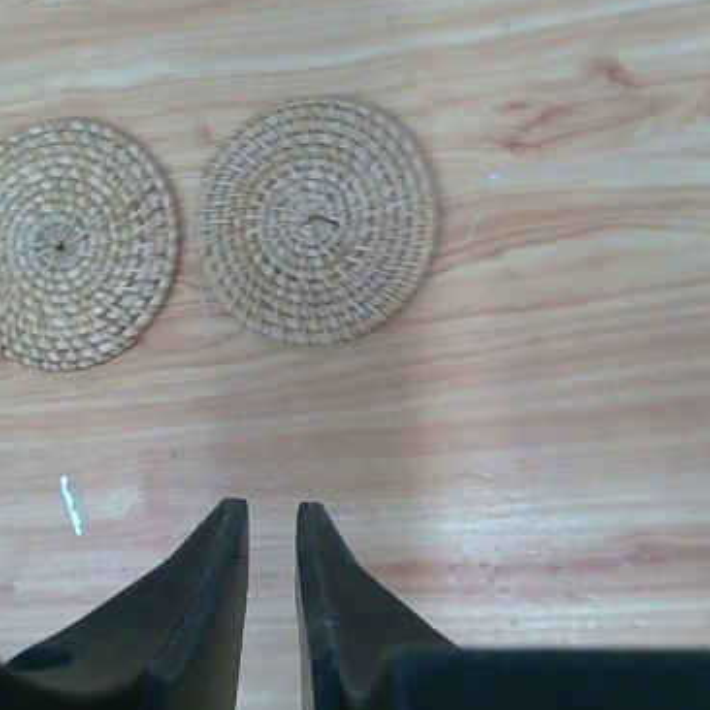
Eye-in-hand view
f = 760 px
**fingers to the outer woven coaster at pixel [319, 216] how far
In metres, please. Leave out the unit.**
0.180

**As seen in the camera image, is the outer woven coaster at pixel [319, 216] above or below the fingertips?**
above

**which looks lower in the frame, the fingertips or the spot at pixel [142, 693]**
the spot at pixel [142, 693]

